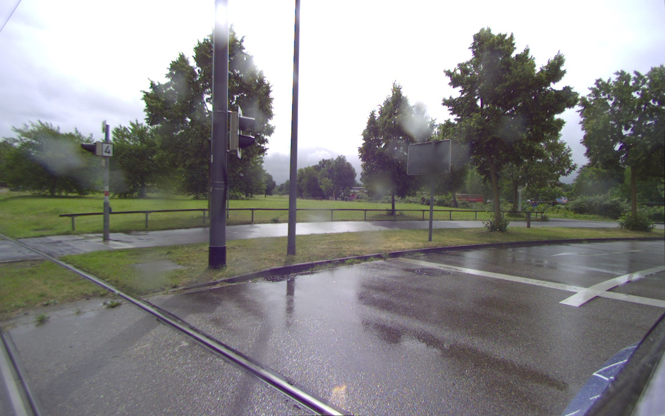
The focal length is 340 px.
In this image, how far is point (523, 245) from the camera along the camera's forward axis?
1248cm

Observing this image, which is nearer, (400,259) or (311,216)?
(400,259)

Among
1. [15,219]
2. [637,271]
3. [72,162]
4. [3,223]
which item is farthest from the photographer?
[72,162]

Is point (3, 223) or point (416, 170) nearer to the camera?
point (416, 170)

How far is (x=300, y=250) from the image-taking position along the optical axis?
882cm

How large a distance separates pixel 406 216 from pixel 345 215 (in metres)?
4.53

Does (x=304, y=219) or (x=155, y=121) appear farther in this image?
(x=304, y=219)

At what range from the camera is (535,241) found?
13079mm

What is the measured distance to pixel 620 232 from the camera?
57.6ft

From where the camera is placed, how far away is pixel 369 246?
9.81 meters

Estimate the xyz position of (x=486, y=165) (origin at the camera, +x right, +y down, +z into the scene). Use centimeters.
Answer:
(864, -204, 1874)

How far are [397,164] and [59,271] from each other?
18.7m

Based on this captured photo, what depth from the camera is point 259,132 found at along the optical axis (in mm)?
18387

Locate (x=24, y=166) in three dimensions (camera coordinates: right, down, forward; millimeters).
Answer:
(-32664, -3838, 36950)

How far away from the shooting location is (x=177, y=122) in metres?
16.6

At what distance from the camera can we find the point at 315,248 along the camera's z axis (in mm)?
9197

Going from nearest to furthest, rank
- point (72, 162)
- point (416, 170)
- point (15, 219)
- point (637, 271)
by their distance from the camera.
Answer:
point (637, 271) → point (416, 170) → point (15, 219) → point (72, 162)

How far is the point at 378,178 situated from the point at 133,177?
31.7 meters

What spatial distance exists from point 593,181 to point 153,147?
2329 centimetres

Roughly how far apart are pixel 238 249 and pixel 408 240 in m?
5.77

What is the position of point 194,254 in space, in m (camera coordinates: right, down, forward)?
(-3.26, 1.19, 8.41)

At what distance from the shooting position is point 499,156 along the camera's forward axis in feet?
57.1

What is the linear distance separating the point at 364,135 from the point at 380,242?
13073 mm
